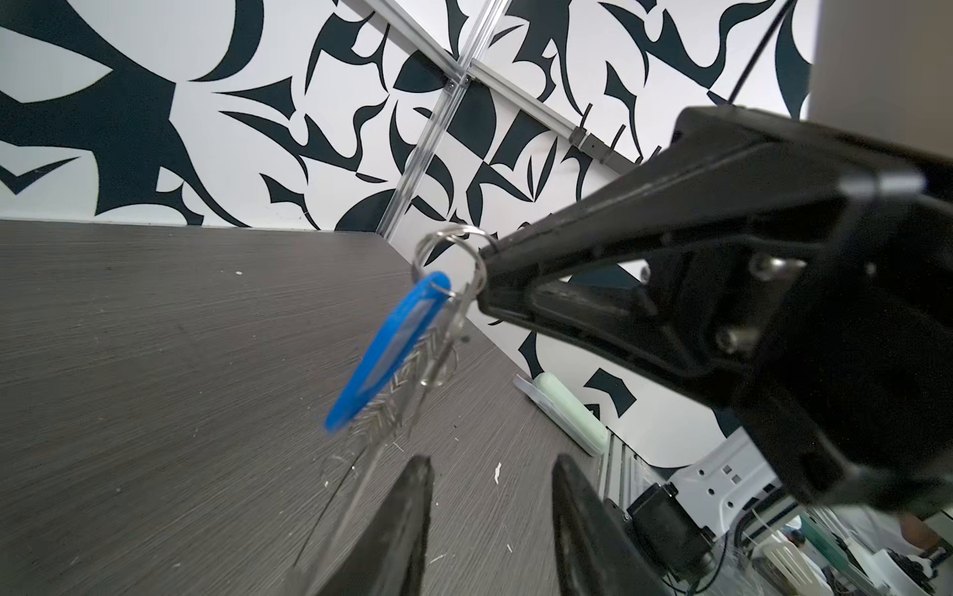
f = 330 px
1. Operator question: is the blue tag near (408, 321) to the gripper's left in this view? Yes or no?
Yes.
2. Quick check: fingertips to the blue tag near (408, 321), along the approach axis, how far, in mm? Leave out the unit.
15
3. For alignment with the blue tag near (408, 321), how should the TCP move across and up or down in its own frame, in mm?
left by 21, up by 39
